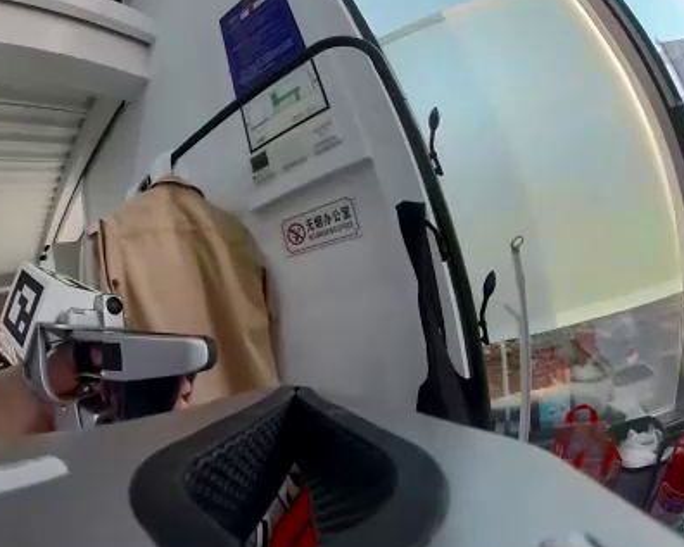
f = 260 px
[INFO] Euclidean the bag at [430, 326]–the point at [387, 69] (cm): 44.9
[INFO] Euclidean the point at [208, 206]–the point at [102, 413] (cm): 70.7
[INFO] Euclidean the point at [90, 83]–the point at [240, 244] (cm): 133.7
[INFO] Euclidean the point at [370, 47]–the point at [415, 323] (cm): 63.2
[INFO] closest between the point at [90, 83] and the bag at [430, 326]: bag at [430, 326]
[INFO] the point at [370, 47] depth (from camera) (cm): 40.2
